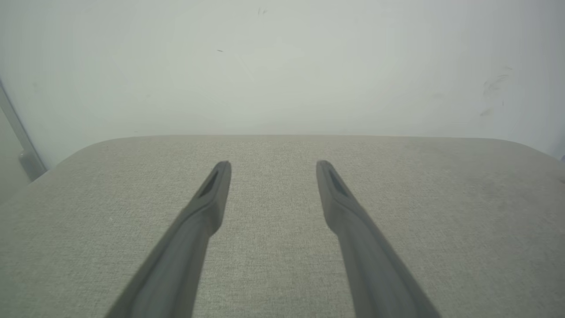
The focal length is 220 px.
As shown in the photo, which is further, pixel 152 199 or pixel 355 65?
pixel 355 65

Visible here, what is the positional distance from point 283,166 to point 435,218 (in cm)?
22.4

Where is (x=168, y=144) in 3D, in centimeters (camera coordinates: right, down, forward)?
(-22.6, -1.4, 44.0)

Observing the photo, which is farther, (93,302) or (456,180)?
(456,180)

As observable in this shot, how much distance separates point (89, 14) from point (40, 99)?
0.979ft

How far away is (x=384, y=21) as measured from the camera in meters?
0.546

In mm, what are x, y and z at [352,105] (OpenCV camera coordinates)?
(216, -136, 647)

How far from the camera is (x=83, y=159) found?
0.394 m

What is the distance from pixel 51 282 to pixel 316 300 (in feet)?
0.818

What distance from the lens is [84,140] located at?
25.60 inches

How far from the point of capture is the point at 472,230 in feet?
0.843

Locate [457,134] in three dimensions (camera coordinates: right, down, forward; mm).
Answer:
(600, -57, 717)

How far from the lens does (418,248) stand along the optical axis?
235 mm

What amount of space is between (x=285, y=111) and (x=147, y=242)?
49.0 cm

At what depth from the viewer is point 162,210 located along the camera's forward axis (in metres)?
0.272

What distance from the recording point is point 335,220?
0.078m

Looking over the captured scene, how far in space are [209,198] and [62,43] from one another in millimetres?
744

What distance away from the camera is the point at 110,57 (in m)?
0.546

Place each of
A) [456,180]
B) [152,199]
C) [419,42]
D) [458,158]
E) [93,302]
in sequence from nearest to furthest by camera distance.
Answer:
[93,302], [152,199], [456,180], [458,158], [419,42]

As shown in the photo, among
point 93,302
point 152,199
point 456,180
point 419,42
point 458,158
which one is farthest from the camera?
point 419,42

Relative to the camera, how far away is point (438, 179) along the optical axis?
344 millimetres

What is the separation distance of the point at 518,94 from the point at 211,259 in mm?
998

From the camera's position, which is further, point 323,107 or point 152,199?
point 323,107
